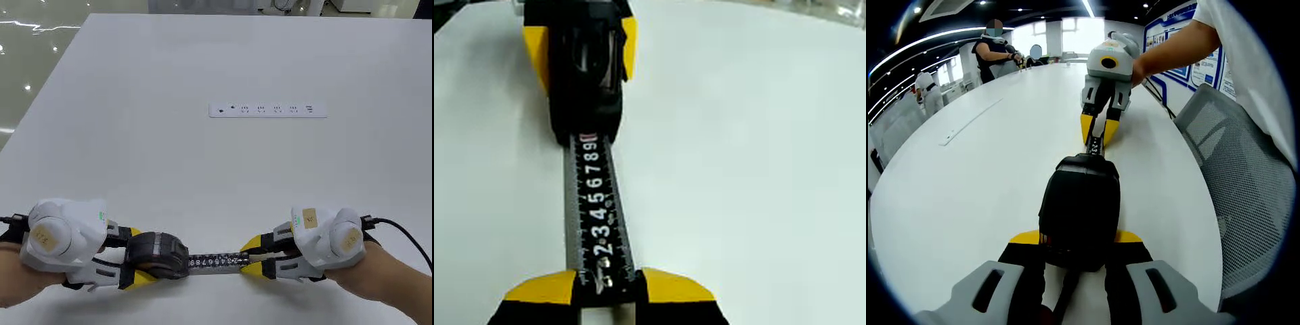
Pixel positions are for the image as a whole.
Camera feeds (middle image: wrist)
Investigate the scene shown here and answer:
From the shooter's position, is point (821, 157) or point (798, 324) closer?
point (798, 324)

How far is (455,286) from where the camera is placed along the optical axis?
0.121 meters

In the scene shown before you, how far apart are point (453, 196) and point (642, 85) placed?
0.188m

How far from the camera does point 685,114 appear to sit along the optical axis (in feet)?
0.821

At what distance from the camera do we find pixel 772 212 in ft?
0.601

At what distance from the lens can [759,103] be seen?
277 millimetres

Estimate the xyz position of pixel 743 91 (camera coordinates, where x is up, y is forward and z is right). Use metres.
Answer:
(0.067, 0.289, 0.094)

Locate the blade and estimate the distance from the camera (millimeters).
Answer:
[593, 210], 151 millimeters

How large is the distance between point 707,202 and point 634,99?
0.384 feet

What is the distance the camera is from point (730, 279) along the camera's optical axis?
0.149m

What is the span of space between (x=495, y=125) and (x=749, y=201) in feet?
0.620

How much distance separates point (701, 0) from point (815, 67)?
304mm

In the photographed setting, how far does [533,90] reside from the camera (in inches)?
9.89

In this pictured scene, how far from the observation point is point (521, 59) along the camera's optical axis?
293 millimetres

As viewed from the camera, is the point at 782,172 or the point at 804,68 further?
the point at 804,68

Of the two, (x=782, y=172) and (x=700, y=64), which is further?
(x=700, y=64)

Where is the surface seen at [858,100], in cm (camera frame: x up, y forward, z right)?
(6.4, 31.4, 26.2)

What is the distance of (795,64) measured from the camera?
36.4cm

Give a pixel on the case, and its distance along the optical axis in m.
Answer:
(582,70), 0.178 m
